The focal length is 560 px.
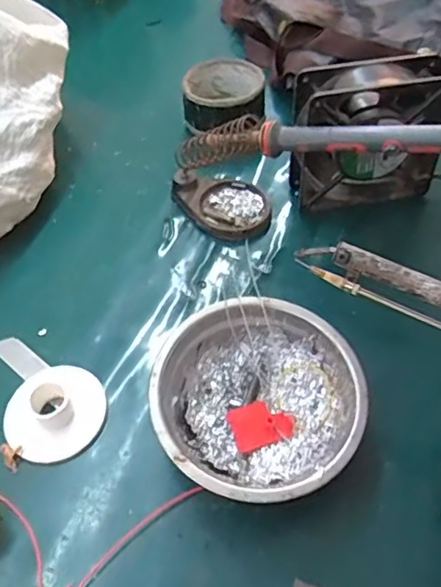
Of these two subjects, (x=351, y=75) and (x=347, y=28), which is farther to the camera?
(x=347, y=28)

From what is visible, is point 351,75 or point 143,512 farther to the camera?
point 351,75

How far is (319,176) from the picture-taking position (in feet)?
1.609

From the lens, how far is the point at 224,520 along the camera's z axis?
1.108 feet

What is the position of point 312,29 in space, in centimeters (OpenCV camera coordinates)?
(9.9, -28.6, 58.3)

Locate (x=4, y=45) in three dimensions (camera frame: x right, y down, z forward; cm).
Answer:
(-18.3, -20.9, 45.5)

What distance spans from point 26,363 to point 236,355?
0.151 metres

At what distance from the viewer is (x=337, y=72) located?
1.382 feet

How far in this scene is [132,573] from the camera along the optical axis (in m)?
0.322

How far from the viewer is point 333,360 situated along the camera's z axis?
36.7 centimetres

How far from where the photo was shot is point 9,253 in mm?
479

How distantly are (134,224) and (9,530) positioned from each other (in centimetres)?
25.2

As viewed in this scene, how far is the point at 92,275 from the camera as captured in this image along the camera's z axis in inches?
17.86

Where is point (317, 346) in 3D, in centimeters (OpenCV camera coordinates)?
(6.4, 3.5, 37.4)

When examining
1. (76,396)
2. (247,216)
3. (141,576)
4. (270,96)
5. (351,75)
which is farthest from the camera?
(270,96)

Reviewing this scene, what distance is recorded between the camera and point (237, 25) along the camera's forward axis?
2.300ft

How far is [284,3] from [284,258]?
0.388m

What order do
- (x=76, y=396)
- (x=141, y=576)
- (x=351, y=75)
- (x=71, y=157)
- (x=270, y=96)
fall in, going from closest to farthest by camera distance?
(x=141, y=576)
(x=76, y=396)
(x=351, y=75)
(x=71, y=157)
(x=270, y=96)

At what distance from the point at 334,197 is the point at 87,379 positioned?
259 mm

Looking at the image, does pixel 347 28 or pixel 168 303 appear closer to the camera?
pixel 168 303

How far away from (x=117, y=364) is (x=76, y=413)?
0.044 metres

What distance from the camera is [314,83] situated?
1.396 ft

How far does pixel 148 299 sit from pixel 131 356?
1.99 inches
